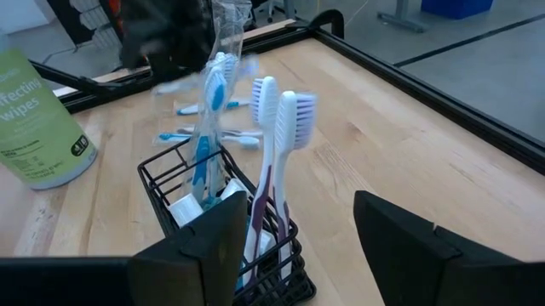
Compared with the fingertips, the blue-bristled toothbrush at <215, 85> sits off to the side by 1.9 in to the left.
Projected onto the approach axis, the distance from the fingertips to the blue-bristled toothbrush at <215, 85> comes to 3.6 in.
For the jaws to point directly at the blue-bristled toothbrush at <215, 85>, the camera frame direction is up.
